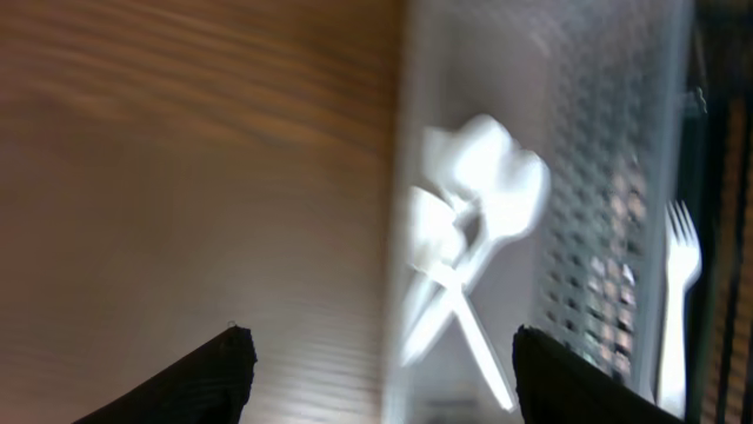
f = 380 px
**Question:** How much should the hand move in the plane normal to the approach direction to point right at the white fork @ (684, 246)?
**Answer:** right 8.9 inches, down 2.9 inches

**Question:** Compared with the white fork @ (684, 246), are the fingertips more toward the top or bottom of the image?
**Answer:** bottom

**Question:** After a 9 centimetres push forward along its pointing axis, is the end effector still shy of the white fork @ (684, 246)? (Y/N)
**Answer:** Y

